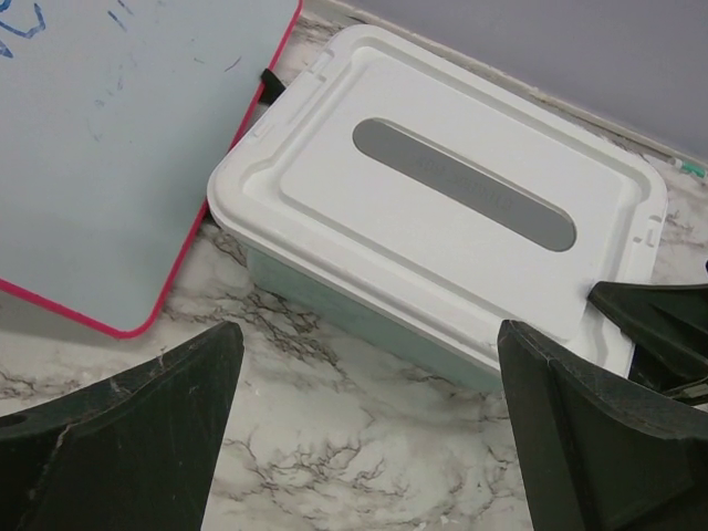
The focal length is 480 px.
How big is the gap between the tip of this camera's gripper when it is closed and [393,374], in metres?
0.315

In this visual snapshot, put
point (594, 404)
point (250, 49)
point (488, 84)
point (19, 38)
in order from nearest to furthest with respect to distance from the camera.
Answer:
point (594, 404) < point (19, 38) < point (488, 84) < point (250, 49)

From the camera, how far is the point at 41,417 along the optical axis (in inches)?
3.12

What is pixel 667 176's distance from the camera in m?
0.673

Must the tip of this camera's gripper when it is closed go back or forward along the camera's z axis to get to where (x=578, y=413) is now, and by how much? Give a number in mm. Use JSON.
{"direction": "back", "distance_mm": 63}

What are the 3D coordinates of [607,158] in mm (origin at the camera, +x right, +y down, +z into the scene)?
(212, -89, 381)

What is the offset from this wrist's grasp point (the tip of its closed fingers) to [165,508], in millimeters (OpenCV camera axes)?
(-44, 29, -49)

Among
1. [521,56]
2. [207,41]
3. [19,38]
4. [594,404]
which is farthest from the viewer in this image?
[521,56]

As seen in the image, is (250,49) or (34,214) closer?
(34,214)

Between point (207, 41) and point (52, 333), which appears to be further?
point (207, 41)

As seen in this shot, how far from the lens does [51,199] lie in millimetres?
327

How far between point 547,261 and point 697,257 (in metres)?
0.443

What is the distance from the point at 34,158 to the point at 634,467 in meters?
0.362

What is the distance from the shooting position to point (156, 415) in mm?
96

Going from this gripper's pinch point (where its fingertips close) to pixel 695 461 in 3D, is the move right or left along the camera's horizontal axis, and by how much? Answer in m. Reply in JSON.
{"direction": "right", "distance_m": 0.034}

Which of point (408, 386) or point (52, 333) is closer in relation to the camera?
point (52, 333)

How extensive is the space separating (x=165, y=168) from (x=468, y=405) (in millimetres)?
346

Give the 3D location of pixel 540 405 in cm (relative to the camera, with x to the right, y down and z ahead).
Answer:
(4.3, 3.2, 10.6)

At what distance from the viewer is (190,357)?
11.3 cm

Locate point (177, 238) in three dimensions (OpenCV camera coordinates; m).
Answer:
(-0.145, -0.022, 0.411)

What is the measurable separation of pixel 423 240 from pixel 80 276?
236mm

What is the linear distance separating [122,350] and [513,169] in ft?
1.129

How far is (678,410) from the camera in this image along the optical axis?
7.4 centimetres

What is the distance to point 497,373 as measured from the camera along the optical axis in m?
0.315

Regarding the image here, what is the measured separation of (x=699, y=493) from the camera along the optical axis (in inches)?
2.06

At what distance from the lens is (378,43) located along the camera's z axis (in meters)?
0.381

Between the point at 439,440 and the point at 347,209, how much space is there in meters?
0.249
